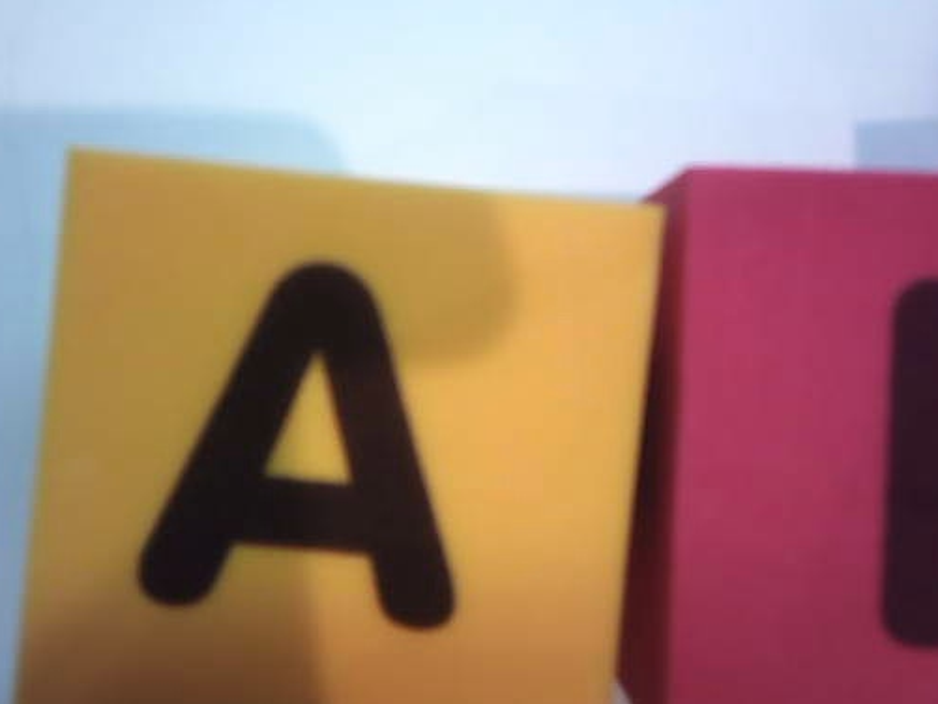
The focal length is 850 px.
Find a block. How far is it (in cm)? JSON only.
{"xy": [345, 409], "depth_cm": 7.0}
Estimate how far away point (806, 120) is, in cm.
12.0
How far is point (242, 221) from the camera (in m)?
0.070
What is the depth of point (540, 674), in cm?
7.0
